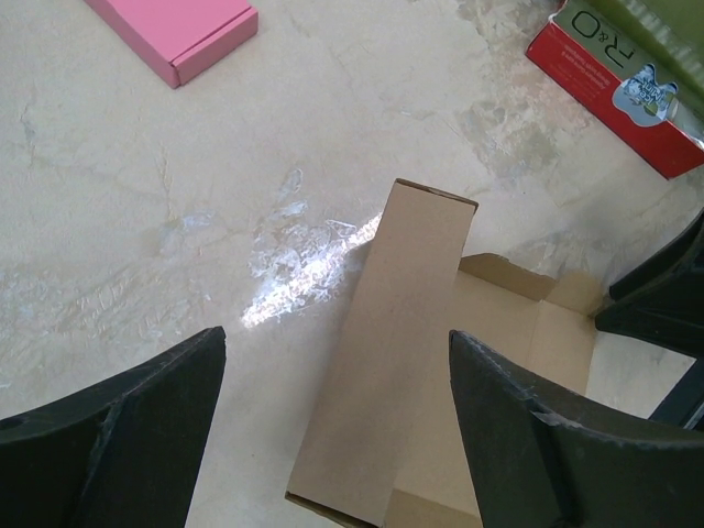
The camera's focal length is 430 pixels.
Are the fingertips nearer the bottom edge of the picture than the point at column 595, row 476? No.
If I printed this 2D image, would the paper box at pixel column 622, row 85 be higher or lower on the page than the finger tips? Higher.
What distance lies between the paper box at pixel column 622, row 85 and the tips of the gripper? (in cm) 36.9 cm.
